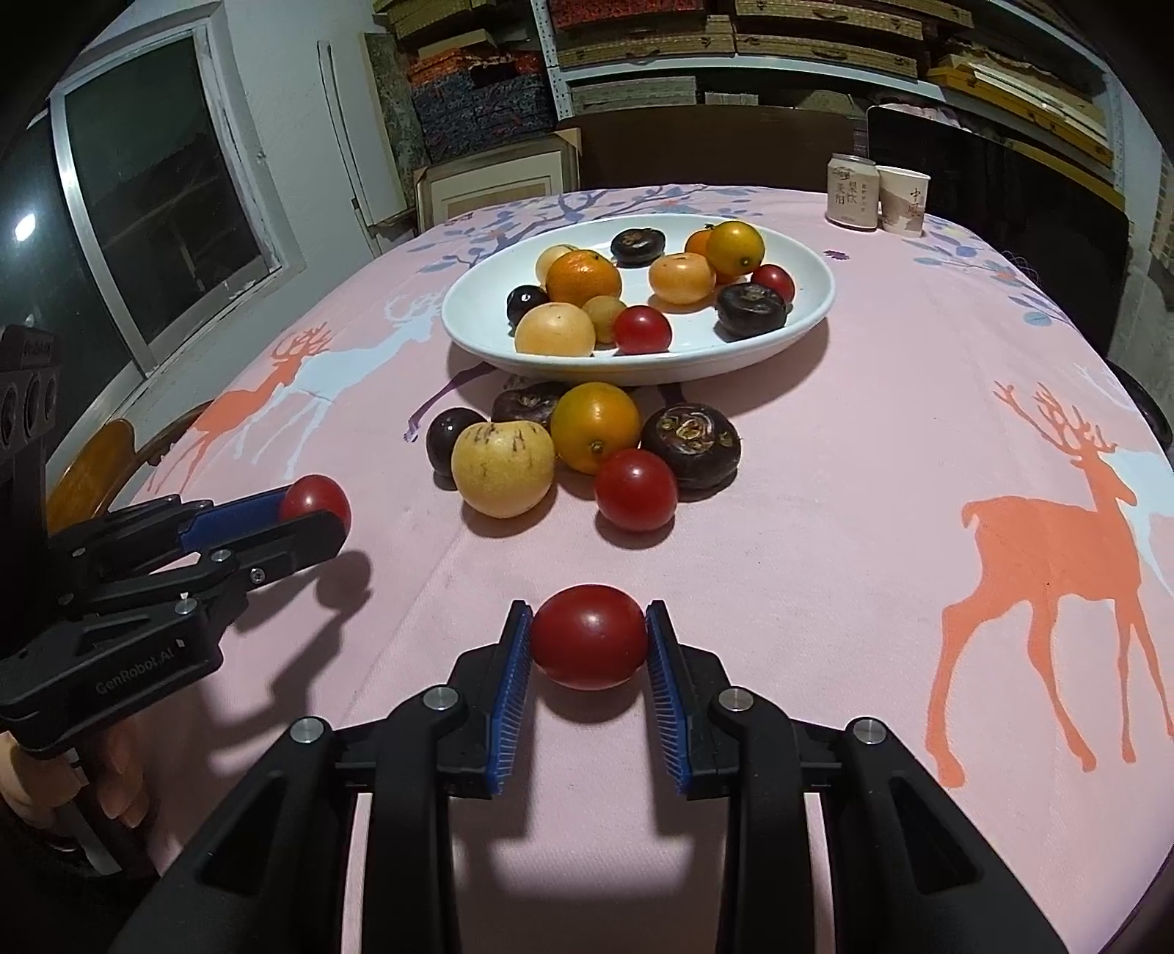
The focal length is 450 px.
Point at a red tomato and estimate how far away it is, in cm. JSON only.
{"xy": [588, 641], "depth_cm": 10.7}
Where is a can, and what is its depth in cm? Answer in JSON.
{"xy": [853, 180], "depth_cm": 34.7}
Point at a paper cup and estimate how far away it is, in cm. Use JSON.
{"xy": [902, 187], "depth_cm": 32.8}
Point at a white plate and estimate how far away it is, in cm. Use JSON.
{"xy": [475, 303], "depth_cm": 29.2}
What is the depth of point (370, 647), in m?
0.15
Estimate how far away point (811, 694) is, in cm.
11.8
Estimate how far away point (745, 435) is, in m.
0.20
